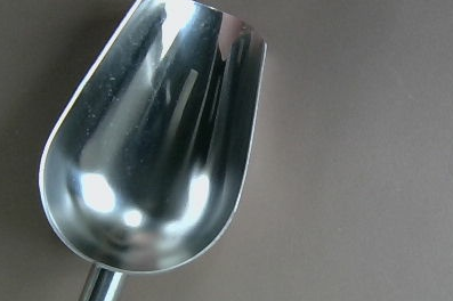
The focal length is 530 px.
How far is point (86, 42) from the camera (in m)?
0.289
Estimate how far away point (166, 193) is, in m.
0.276
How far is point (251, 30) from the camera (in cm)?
27.3
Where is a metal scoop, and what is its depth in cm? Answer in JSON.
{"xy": [144, 161], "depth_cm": 27.5}
